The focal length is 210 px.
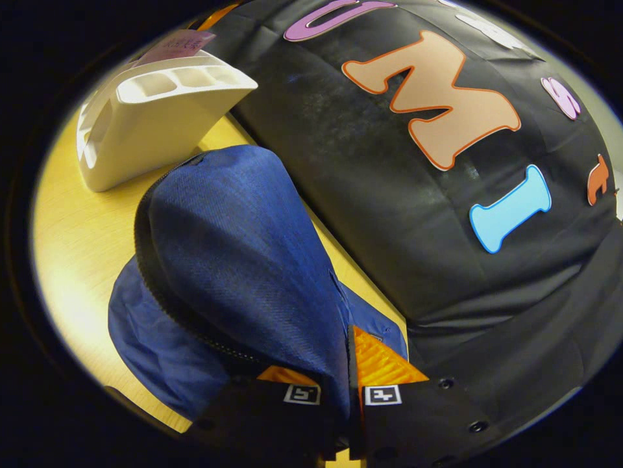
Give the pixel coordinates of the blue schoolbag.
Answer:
(233, 260)

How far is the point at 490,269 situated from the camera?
423mm

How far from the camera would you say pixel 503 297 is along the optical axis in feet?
1.420

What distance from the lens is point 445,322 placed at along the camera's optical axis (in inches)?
21.35

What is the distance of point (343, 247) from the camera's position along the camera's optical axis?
0.564 meters

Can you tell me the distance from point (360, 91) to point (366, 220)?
1.179 feet

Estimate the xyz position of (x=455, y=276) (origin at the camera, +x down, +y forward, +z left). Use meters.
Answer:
(0.135, 0.469, -0.397)

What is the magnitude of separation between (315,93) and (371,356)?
550mm

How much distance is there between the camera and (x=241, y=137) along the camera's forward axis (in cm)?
49.8

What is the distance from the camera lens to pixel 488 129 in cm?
28.1

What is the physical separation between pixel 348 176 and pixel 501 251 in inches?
19.16

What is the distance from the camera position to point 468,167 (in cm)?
35.3

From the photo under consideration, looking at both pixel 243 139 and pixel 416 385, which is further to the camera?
pixel 243 139

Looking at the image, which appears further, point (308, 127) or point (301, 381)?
point (308, 127)

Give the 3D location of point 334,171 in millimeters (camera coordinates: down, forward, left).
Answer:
(-169, 472, -51)

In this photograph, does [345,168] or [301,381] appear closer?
[301,381]

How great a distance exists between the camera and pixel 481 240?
0.408 m

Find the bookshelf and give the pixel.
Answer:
[150, 123]

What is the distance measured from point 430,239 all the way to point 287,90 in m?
0.570
